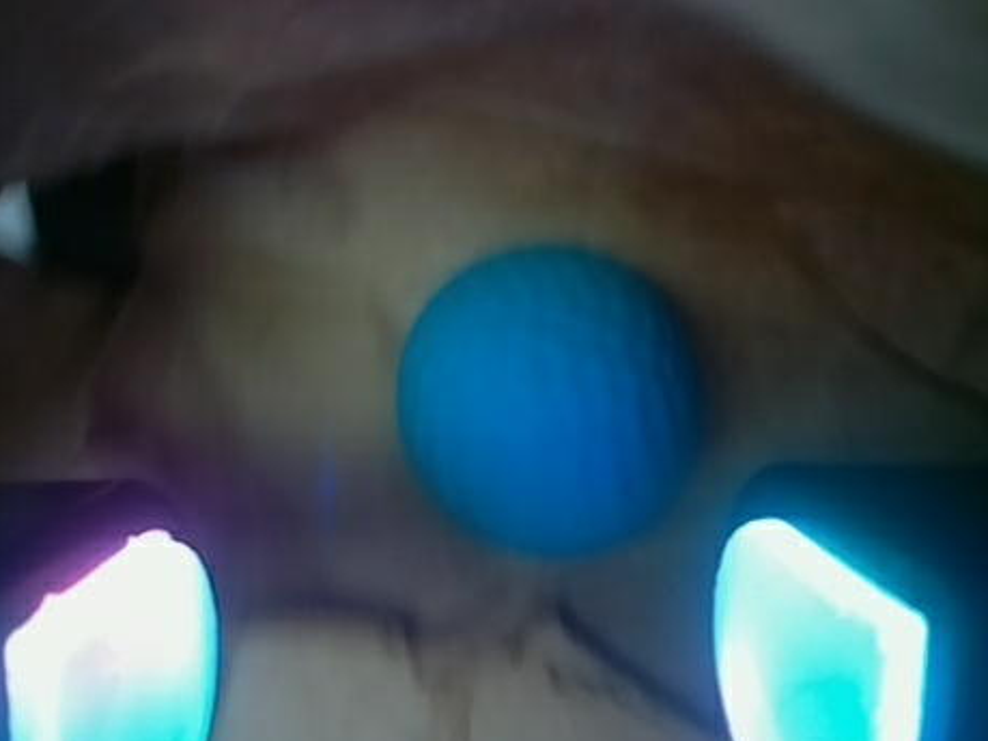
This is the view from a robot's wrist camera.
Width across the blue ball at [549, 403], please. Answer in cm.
4 cm
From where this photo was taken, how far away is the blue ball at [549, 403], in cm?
9 cm
